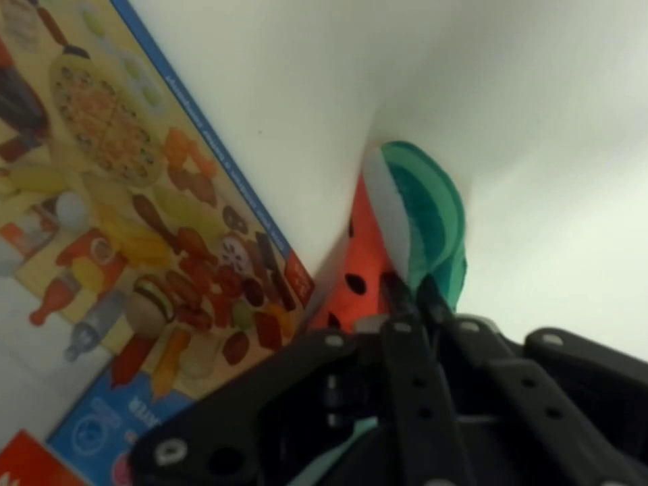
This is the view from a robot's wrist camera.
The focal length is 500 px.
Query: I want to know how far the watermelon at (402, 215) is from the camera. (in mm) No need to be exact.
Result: 164 millimetres
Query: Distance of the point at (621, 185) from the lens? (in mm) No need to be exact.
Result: 166 millimetres
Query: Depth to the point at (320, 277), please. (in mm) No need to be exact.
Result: 228 millimetres
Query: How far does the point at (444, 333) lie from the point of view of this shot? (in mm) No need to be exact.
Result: 129 millimetres
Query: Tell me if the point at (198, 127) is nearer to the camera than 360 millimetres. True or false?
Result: True
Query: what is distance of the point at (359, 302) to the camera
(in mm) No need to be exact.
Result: 175 millimetres
